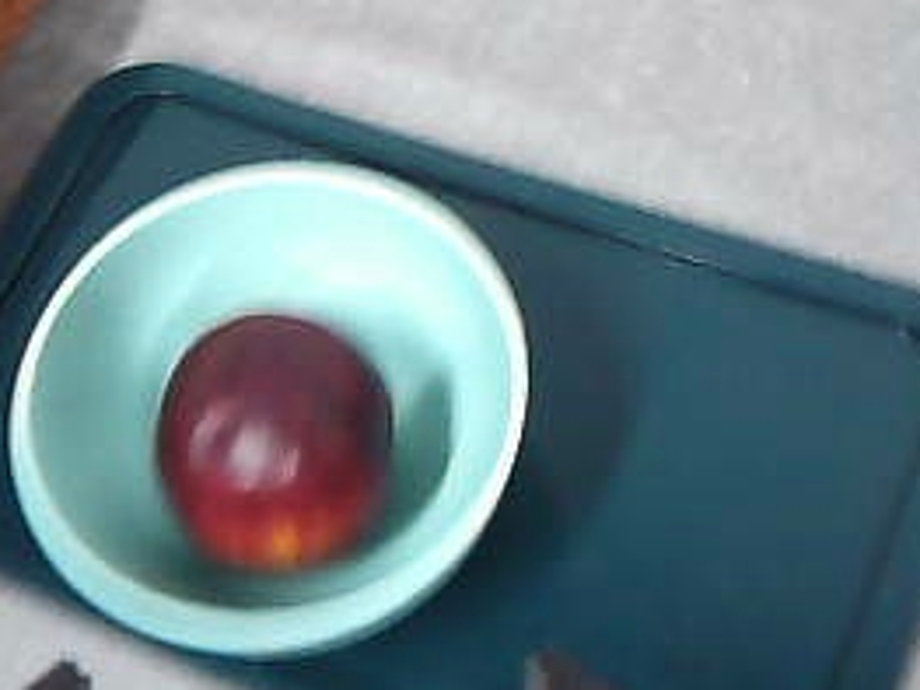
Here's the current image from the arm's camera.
the bowl how wide

11.9 centimeters

I want to know how far the bowl is from the camera.

38.6 centimeters

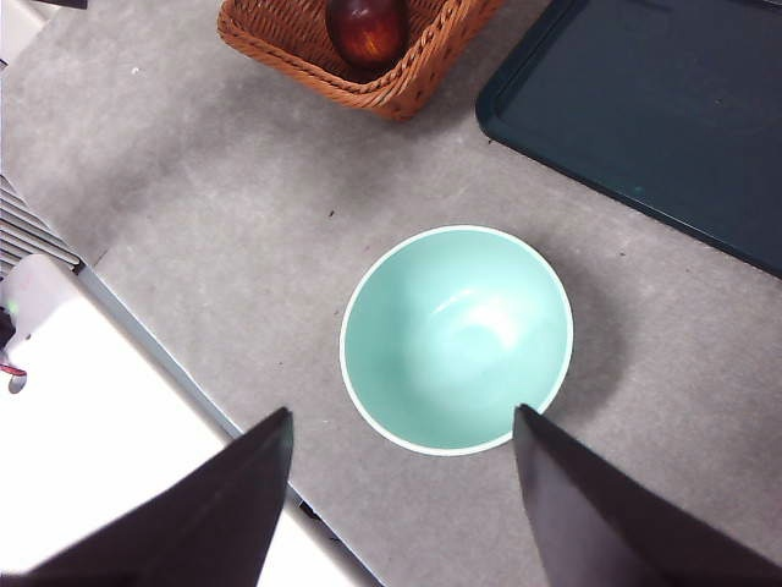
I want to know how far the bowl is from the camera.

33.5 centimeters

